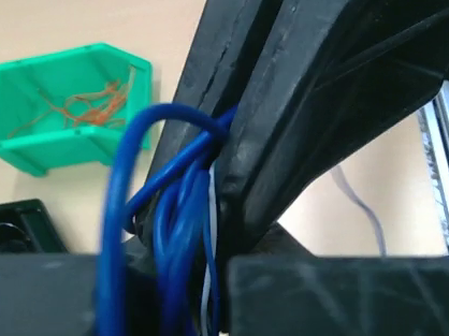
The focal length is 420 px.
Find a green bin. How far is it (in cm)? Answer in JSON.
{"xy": [24, 86], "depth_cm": 50.6}
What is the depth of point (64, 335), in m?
0.031
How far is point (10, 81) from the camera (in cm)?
49.5
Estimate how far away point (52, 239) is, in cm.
41.8
